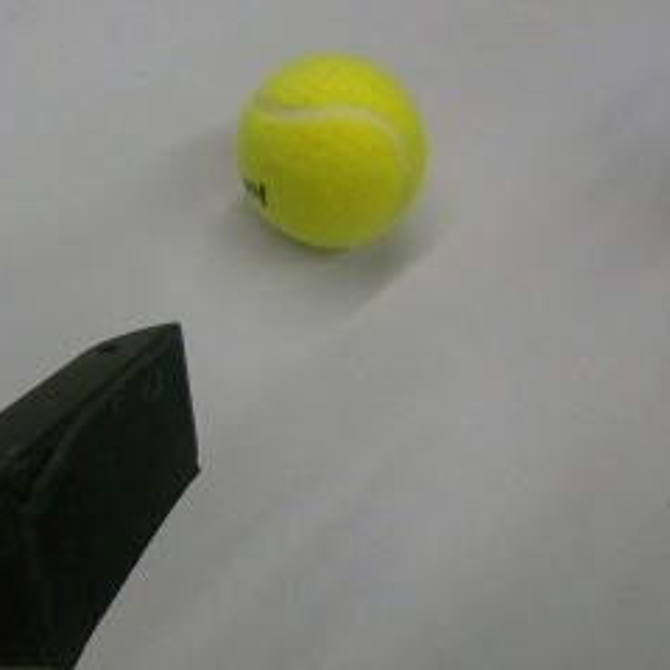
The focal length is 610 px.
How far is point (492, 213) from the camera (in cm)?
27.1
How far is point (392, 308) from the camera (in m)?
0.232
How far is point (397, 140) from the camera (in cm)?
19.5
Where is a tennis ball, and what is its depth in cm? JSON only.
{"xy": [330, 132], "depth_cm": 18.6}
